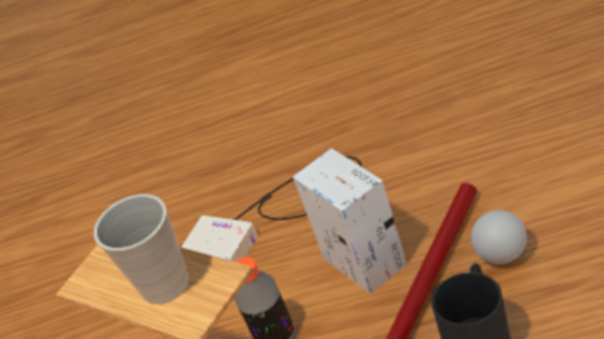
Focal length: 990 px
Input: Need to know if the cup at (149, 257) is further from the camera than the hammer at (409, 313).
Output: No
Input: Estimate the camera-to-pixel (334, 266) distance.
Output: 4 ft
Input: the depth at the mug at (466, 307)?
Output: 4 ft
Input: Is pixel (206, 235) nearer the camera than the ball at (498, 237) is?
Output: No
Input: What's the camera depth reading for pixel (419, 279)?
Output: 4 ft
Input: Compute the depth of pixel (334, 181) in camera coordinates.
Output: 4 ft
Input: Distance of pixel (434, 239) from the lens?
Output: 4 ft
